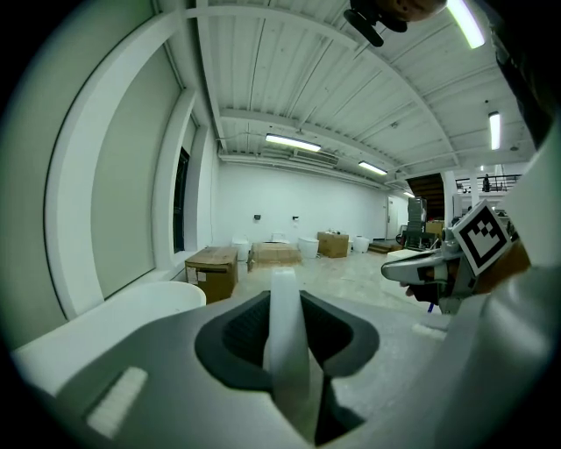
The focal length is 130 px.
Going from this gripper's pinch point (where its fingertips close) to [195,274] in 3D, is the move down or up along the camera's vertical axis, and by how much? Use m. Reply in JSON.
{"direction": "down", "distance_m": 0.372}

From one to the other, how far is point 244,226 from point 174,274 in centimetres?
223.4

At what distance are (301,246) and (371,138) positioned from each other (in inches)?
119.18

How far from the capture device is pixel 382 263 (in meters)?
2.77

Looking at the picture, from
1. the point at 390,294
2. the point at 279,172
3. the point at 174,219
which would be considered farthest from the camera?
the point at 279,172

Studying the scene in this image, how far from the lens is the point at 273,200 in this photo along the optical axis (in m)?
3.46

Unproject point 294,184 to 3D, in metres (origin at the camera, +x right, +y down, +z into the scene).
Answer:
(0.324, -1.196, 3.592)

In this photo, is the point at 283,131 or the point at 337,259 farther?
the point at 337,259

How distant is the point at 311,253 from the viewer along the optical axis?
10.622 feet

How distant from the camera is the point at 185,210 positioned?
5.674 ft

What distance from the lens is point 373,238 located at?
4649 millimetres

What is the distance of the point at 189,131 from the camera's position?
1.49 metres

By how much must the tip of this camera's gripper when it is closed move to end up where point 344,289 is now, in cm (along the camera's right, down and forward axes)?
(86.7, 83.3, 158.5)

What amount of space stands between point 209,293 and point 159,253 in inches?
24.62

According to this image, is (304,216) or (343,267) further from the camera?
(304,216)

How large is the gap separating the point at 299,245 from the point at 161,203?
10.179 ft

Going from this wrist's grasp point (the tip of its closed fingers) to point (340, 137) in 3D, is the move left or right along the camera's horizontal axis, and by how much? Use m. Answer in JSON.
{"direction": "right", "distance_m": 1.151}

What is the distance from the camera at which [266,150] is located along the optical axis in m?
2.94

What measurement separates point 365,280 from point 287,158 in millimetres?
3133

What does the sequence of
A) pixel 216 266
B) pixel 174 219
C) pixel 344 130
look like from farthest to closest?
pixel 344 130
pixel 174 219
pixel 216 266

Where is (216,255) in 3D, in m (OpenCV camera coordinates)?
(-0.730, 0.310, 1.363)

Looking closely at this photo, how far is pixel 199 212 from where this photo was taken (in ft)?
6.11

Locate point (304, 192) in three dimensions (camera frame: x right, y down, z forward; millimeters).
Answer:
(631, -999, 3690)

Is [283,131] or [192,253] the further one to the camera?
[283,131]

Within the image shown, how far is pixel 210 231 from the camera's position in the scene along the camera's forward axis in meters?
2.51

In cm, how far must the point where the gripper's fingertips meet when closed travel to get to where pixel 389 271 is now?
18.1

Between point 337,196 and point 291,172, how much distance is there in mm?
1648
